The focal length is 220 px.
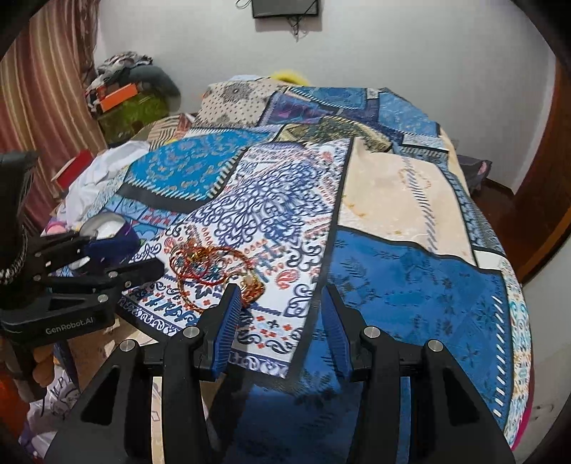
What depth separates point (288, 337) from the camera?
0.376 ft

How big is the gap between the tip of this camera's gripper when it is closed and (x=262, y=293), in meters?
0.020

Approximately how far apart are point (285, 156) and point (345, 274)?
214mm

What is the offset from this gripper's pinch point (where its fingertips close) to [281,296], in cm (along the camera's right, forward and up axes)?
(0.1, 1.2, -0.3)

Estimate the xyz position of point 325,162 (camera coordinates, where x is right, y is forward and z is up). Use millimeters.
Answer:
(55, 241, 85)

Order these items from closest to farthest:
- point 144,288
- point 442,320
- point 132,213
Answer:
point 442,320
point 144,288
point 132,213

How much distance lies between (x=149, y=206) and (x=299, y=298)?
259 mm

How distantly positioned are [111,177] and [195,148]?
0.533 m

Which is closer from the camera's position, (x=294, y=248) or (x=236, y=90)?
(x=294, y=248)

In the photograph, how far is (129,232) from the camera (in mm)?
212

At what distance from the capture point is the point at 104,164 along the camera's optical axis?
2.204 ft

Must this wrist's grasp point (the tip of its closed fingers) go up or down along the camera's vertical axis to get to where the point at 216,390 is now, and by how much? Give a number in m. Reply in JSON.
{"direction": "down", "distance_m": 0.037}

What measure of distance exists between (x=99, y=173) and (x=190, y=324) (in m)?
0.858

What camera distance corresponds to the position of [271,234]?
17.7 cm

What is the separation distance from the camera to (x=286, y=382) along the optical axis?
88mm

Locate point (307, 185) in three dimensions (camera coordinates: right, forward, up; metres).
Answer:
(0.030, 0.219, 0.051)

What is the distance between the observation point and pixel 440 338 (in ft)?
0.355

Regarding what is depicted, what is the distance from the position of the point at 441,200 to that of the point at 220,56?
1.609 meters

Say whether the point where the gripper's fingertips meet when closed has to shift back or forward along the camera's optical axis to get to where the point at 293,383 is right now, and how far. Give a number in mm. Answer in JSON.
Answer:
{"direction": "back", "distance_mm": 41}

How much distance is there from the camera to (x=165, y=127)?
930 millimetres

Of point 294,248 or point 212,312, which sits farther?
point 294,248

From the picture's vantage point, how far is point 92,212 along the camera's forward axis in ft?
1.087

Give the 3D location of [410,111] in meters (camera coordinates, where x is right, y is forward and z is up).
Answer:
(0.418, 0.523, 0.396)

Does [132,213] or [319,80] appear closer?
[132,213]

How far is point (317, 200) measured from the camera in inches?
8.38

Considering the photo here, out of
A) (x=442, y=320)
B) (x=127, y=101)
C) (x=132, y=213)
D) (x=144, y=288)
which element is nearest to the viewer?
(x=442, y=320)

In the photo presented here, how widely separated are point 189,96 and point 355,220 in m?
1.795
